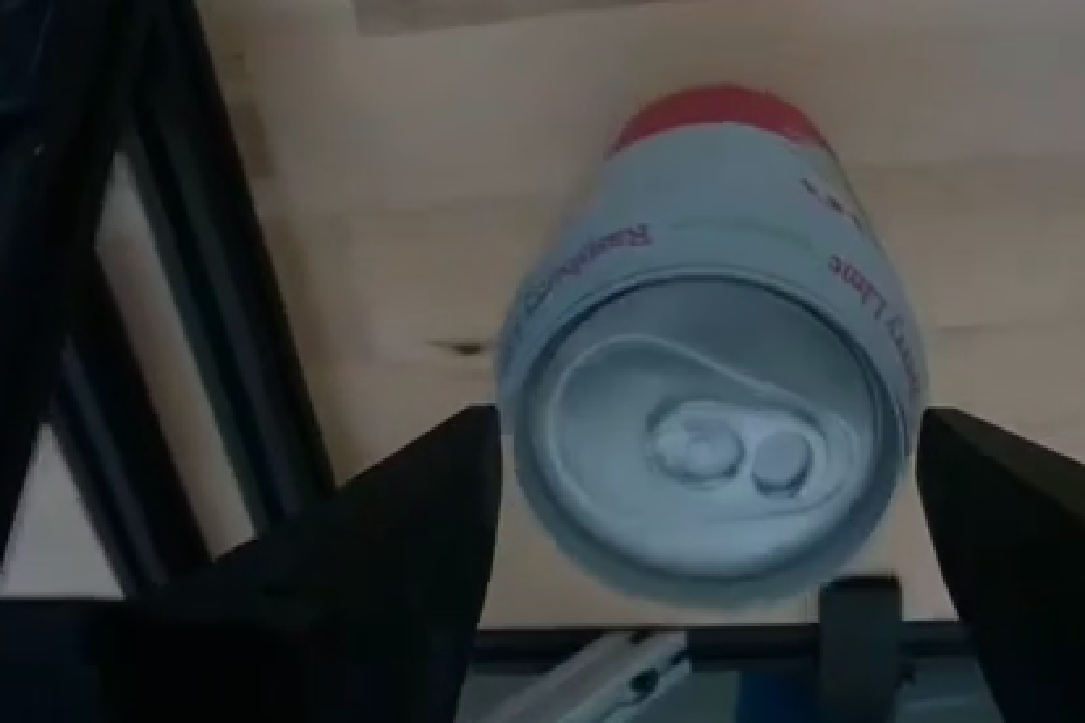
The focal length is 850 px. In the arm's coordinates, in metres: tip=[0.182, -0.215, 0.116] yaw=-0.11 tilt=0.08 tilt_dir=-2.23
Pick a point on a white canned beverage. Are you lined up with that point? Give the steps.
White canned beverage: pixel (711, 354)
Spot straight below the gripper: (722, 436)
Gap right in the picture: about -0.002 m
Gap up in the picture: about 0.011 m
Picture right, in the arm's axes = (cos(yaw), sin(yaw)) = (cos(-0.11), sin(-0.11)) = (0.994, -0.110)
Picture up, in the arm's axes = (-sin(yaw), cos(yaw)) = (0.110, 0.994)
Move = gap right * picture right + gap up * picture up = -0.002 * (0.994, -0.110) + 0.011 * (0.110, 0.994) = (-0.001, 0.011) m
Target = tip + move = (0.182, -0.215) + (-0.001, 0.011) = (0.181, -0.204) m
Distance to move = sqrt((-0.001)^2 + 0.011^2) = 0.011 m
Lined up (within 0.02 m)? 0.011 < 0.02, so yes
